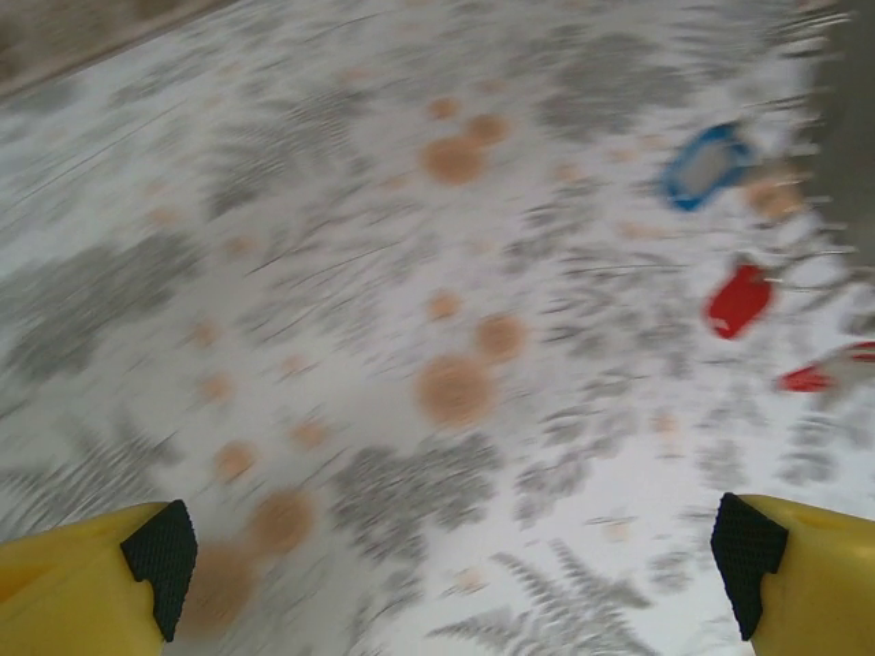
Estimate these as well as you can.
### the red key at pixel 738,299, width
26 mm

### Tell me the distance from the camera to the red key at pixel 738,299.
319 mm

### How far is the blue key at pixel 706,166 away from the red key at pixel 738,299?
114 mm

